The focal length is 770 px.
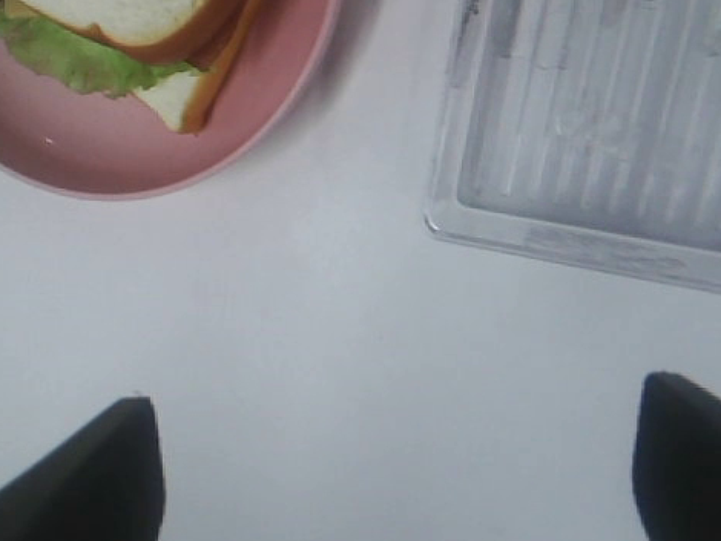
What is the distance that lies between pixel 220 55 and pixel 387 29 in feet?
0.22

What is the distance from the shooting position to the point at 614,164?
302 mm

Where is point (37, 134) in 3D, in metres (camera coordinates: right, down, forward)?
(-0.141, -0.060, 0.341)

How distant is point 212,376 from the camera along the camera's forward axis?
1.182 feet

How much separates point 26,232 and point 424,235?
0.616 feet

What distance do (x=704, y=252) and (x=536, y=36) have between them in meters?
0.11

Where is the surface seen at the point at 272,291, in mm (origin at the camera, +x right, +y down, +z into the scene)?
(-40, 10, 346)

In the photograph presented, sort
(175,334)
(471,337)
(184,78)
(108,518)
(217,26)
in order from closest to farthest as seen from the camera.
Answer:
(108,518)
(217,26)
(184,78)
(471,337)
(175,334)

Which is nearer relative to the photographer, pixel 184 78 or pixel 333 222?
pixel 184 78

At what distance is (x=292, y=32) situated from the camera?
1.031 ft

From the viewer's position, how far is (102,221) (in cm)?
35.6

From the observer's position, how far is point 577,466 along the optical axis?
331mm

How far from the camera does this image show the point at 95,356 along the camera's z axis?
1.219 ft

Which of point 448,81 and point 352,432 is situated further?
point 352,432

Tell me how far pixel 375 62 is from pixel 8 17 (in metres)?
0.15

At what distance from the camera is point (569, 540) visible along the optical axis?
1.109ft

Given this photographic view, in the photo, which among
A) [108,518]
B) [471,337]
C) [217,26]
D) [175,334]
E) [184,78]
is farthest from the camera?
[175,334]

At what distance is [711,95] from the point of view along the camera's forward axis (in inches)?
11.38

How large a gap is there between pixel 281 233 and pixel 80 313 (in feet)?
0.35

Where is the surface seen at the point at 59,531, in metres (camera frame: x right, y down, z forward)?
(-0.034, 0.029, 0.089)

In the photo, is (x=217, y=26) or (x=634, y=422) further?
(x=634, y=422)

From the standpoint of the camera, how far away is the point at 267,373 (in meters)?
0.35

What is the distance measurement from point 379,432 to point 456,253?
3.53 inches
